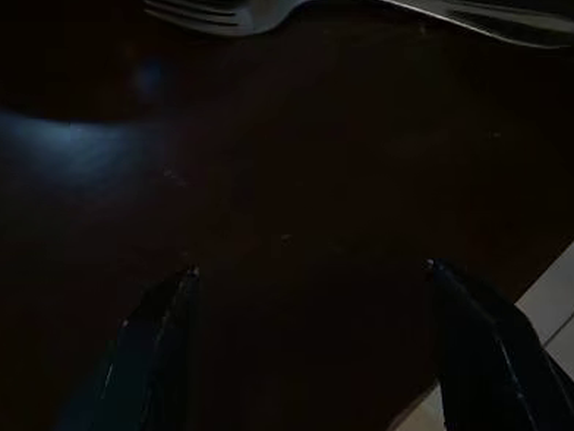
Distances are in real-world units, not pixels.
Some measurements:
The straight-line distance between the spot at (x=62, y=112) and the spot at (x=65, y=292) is 2.8 in.
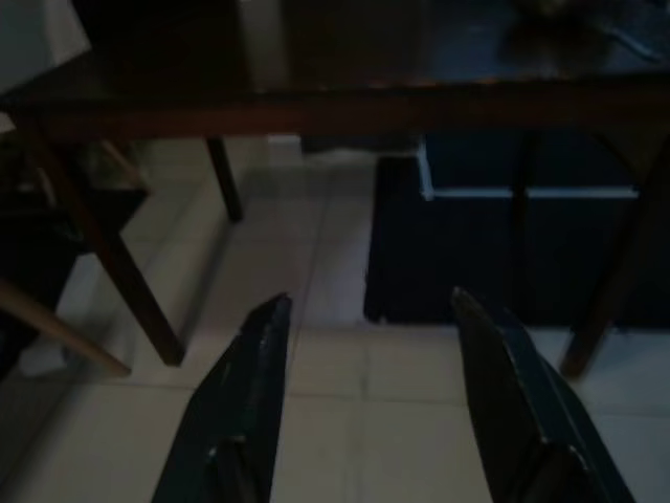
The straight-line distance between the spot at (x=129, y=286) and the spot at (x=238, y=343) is 33.7 in.
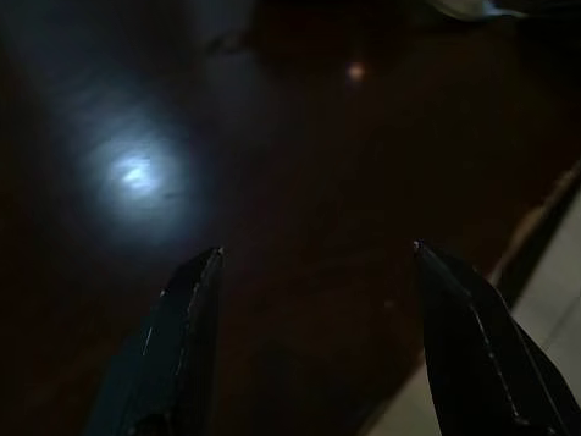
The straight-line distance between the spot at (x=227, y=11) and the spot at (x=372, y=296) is 10.9 in.
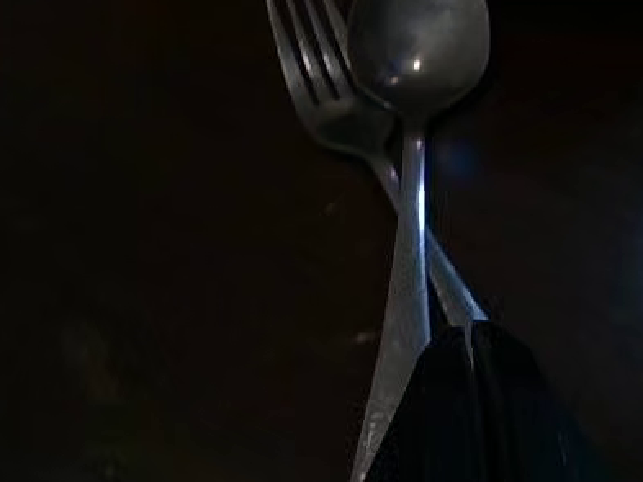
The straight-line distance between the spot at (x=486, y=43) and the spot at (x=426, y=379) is 3.9 in.
